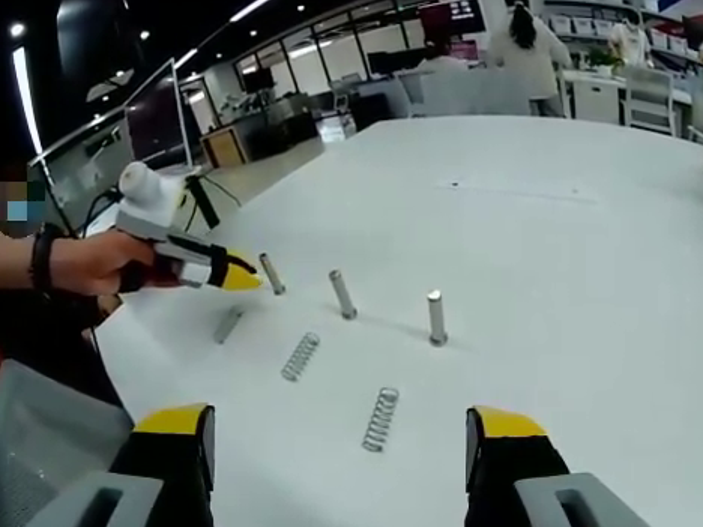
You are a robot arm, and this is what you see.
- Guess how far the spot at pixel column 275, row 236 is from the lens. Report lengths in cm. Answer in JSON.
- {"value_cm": 55.8}
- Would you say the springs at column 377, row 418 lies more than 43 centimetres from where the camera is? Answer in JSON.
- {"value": false}
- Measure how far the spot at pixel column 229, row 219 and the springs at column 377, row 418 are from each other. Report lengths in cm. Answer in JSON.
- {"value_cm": 60.6}
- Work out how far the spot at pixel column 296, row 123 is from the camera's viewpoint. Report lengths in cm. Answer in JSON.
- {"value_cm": 490.9}
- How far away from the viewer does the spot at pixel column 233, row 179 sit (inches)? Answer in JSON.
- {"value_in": 165.3}
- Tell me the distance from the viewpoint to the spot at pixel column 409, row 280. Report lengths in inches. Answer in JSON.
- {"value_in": 14.4}
